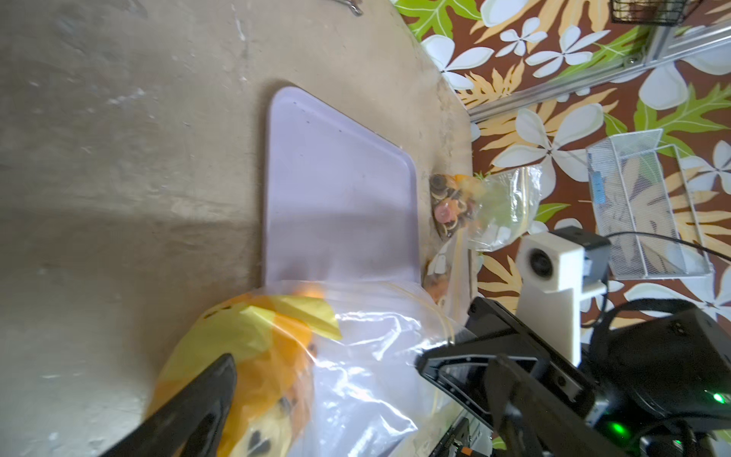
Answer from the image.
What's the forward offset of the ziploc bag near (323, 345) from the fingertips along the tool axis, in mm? About 44 mm.
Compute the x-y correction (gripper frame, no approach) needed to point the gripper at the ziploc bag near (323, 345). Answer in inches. 0.9 in left / 1.6 in down.
